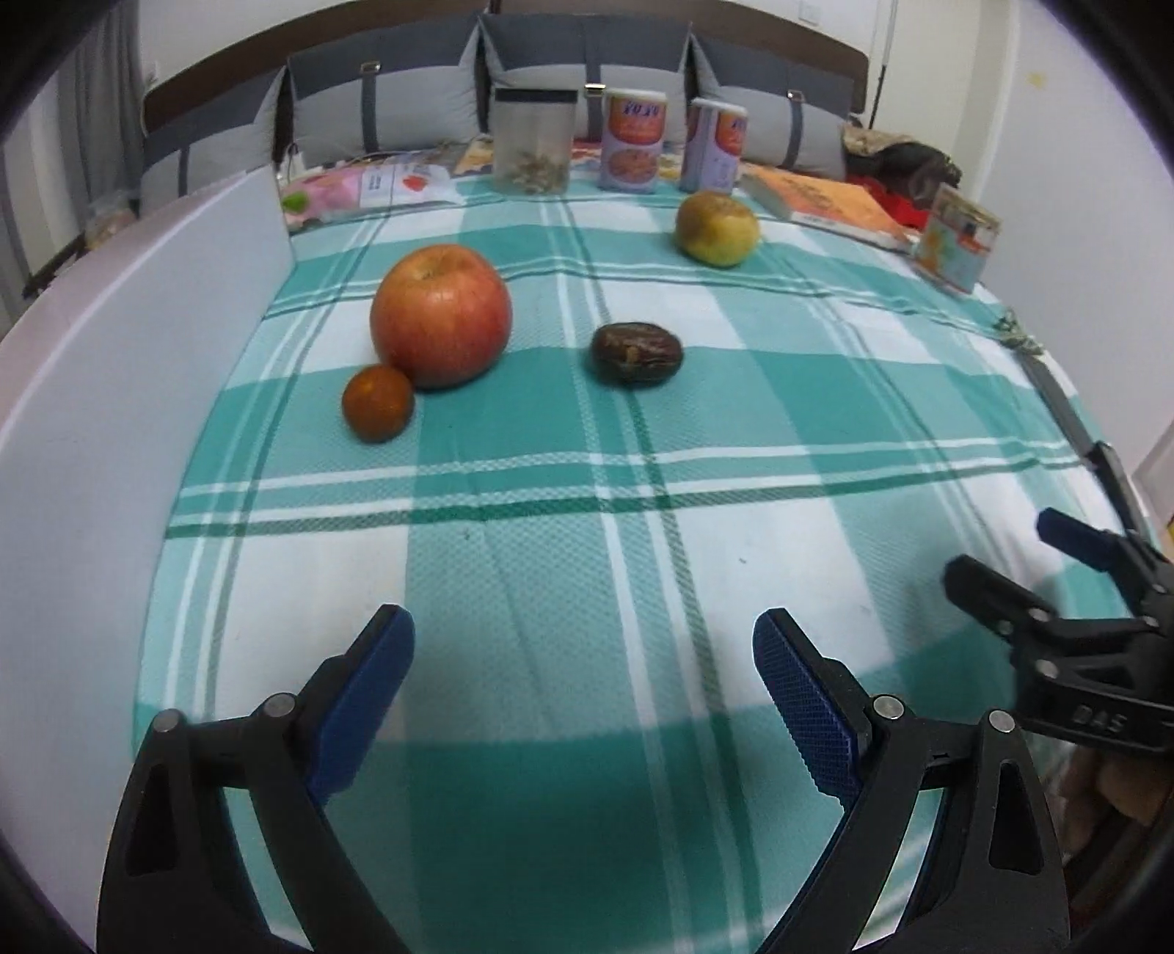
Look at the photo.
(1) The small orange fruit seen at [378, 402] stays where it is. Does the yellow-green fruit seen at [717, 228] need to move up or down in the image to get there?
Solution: down
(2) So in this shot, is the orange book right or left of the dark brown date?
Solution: right
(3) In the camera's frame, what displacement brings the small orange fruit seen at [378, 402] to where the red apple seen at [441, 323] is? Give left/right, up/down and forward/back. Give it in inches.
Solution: 0.9 right / 1.2 up / 0.1 forward
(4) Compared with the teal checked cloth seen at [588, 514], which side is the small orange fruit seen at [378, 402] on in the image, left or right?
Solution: left
